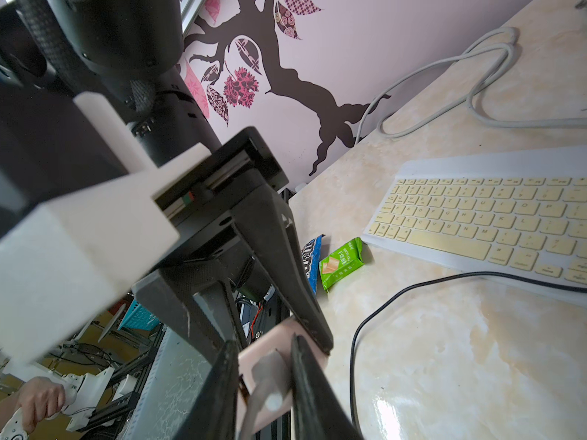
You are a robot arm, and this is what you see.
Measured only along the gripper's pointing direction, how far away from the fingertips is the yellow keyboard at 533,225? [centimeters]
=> Looks like 14.3 cm.
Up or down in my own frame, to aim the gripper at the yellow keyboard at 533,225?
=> It's down.
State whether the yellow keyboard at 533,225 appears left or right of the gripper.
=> Should be right.
